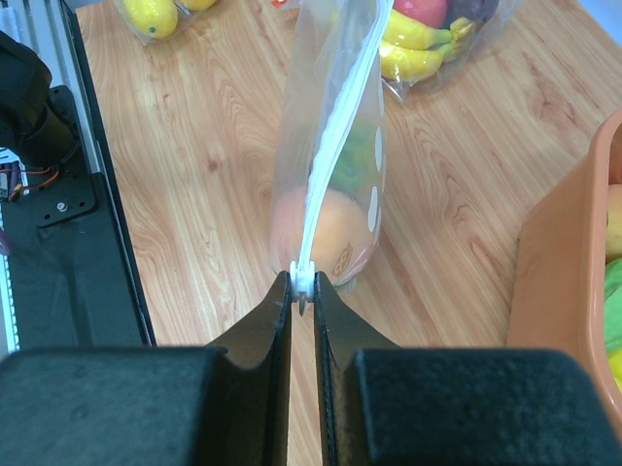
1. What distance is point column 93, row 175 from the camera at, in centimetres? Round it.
Around 45 centimetres
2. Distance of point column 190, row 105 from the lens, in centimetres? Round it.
Around 49 centimetres
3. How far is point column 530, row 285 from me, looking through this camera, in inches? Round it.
Around 13 inches
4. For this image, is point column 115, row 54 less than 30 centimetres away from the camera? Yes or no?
No
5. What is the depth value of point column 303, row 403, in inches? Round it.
Around 14 inches
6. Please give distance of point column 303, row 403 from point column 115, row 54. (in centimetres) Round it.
Around 52 centimetres
